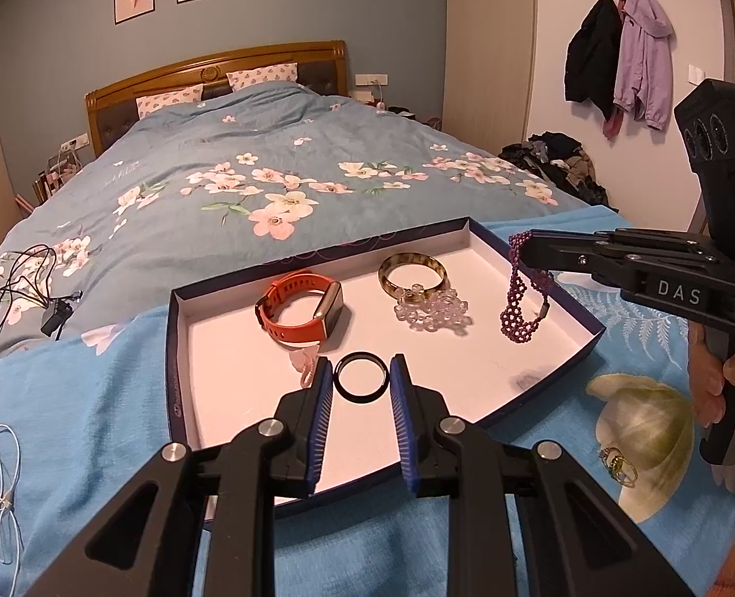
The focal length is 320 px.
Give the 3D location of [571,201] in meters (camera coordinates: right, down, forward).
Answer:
(0.520, -0.239, 0.677)

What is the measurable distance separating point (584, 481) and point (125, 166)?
4.255 ft

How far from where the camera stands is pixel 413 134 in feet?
3.507

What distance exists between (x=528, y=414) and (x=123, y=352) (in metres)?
0.310

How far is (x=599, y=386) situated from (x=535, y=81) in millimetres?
2019

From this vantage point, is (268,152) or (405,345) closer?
(405,345)

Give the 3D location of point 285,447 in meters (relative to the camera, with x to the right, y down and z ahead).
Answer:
(-0.021, 0.039, 0.076)

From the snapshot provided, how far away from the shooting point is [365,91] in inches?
80.01

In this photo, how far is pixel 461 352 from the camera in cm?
23.1

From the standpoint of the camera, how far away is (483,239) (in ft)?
1.039

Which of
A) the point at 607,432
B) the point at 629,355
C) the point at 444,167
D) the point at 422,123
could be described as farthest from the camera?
the point at 422,123

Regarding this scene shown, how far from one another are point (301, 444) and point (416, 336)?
174 millimetres

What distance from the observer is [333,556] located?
4.95 inches

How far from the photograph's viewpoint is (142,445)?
158mm

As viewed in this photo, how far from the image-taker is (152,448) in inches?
6.20

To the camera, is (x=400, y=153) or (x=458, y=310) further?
(x=400, y=153)

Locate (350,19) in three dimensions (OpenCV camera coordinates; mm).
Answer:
(-105, -1918, 1611)

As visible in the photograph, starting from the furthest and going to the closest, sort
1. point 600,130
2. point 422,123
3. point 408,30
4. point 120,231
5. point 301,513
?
1. point 422,123
2. point 408,30
3. point 600,130
4. point 120,231
5. point 301,513

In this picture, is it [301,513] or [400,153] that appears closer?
[301,513]

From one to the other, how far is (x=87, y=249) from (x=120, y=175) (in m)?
0.377

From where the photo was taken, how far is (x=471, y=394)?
8.00 inches

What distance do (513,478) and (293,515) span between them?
0.426 feet

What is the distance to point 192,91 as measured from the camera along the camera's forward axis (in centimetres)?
142.8
